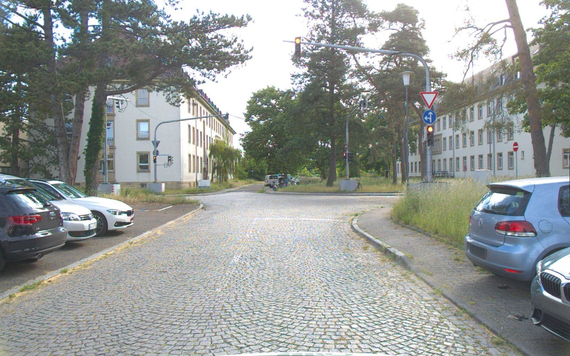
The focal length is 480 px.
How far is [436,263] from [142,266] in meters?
5.14

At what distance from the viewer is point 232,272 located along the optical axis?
7799 mm

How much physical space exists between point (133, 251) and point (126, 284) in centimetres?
345

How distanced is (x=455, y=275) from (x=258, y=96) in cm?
5771

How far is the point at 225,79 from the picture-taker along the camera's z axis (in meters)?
27.3

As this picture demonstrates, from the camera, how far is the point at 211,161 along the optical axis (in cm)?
7804

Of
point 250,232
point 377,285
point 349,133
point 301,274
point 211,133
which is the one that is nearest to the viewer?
point 377,285

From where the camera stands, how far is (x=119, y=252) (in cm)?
1079

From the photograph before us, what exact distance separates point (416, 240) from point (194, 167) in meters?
53.9

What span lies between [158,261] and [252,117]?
5702 cm

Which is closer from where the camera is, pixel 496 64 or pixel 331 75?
pixel 496 64

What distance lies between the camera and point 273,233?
42.6 ft

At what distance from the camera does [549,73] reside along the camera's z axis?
28.5 m

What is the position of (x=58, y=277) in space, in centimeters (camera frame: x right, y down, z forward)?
(-387, 164, 804)

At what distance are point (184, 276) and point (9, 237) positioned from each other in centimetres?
285

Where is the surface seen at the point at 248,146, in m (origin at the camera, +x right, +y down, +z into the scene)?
(-5.40, -3.50, 62.82)

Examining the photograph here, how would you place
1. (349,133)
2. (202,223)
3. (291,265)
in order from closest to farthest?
1. (291,265)
2. (202,223)
3. (349,133)

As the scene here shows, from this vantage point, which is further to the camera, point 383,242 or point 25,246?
point 383,242

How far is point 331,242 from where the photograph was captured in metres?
11.3

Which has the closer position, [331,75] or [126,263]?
[126,263]

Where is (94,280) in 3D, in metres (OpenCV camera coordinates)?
(-3.02, 1.56, 7.41)

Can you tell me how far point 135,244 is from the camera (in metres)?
11.9

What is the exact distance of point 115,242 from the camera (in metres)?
12.2
